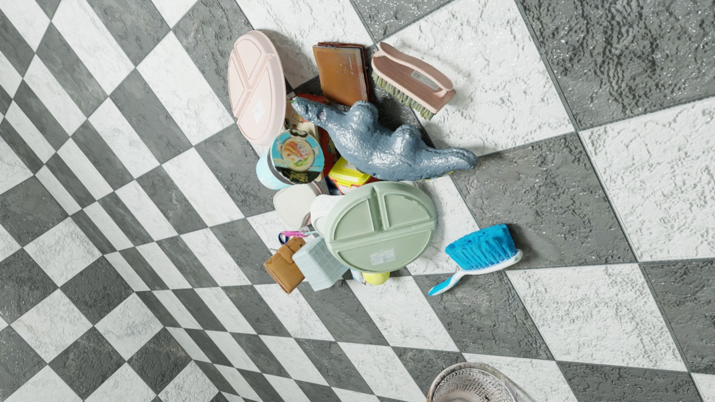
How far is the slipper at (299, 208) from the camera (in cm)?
122.5
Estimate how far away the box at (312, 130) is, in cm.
105.3
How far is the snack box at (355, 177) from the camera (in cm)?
104.4
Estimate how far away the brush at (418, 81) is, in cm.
82.8
